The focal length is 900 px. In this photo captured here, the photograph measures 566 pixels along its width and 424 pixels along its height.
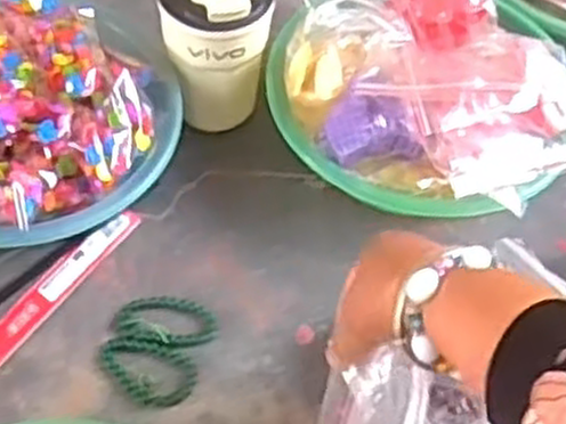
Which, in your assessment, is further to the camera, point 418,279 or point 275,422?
point 275,422

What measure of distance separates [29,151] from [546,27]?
17.31 inches

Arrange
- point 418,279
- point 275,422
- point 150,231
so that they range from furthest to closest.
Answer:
point 150,231 → point 275,422 → point 418,279

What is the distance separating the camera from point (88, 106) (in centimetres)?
66.4

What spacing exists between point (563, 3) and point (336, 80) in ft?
0.791

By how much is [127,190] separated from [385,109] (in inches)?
7.84

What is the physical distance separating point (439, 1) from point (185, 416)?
0.374 metres

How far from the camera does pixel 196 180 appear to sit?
71.8 centimetres

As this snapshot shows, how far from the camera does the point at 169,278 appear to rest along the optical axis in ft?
2.220

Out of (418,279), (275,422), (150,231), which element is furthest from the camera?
(150,231)

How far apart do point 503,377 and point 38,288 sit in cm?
38.9

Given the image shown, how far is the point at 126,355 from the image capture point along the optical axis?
0.632m

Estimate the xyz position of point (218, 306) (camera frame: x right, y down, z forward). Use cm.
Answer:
(-4.8, 7.0, 66.9)

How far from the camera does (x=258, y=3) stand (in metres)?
0.667

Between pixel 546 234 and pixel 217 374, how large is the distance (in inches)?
11.39

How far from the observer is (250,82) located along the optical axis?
0.747 m

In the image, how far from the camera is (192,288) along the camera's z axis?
0.674 m

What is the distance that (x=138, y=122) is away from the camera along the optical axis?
26.03 inches

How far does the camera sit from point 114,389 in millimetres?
621

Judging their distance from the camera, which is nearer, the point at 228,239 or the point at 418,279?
the point at 418,279

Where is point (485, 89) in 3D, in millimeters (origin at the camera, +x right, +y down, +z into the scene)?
(147, -89, 667)

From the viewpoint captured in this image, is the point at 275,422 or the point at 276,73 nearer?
the point at 275,422

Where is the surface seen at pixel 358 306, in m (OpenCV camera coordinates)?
(0.039, 0.049, 0.473)
